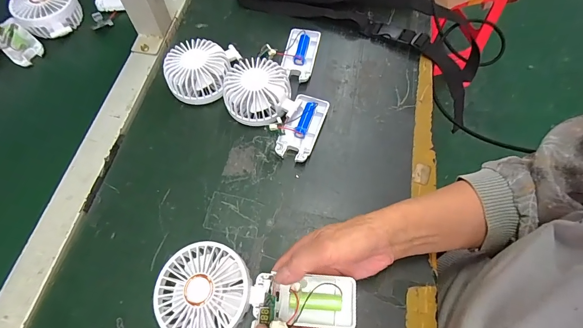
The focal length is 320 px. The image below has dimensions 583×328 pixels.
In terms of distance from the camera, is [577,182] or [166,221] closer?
[577,182]

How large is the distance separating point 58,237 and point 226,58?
0.951 feet

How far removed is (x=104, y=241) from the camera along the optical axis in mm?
353

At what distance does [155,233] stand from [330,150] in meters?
0.228

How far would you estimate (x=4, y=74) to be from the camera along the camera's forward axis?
1.482 feet

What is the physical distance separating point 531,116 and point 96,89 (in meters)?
1.477

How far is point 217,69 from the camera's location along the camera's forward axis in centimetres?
41.2

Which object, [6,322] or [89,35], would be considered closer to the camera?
[6,322]

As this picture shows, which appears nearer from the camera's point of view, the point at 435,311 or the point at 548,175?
the point at 548,175

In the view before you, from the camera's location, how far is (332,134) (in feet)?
1.343

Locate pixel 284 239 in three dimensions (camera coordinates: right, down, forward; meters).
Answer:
(-0.007, 0.085, 0.353)

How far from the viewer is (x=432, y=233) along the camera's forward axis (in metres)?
0.301

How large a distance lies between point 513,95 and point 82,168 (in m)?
1.502

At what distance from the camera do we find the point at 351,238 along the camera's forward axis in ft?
0.898

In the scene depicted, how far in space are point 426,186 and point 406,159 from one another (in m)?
0.041

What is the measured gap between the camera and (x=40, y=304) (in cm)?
32.1

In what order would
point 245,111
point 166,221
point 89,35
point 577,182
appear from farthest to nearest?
point 89,35, point 245,111, point 166,221, point 577,182

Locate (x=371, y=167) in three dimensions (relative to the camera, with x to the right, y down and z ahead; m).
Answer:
(0.099, 0.004, 0.390)

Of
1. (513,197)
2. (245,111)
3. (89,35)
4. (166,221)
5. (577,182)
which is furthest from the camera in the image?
(89,35)

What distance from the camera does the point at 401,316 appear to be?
317mm

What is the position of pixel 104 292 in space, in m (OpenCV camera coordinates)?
(-0.195, 0.134, 0.329)

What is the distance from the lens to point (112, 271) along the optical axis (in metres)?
0.338

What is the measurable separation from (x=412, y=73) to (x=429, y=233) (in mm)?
250
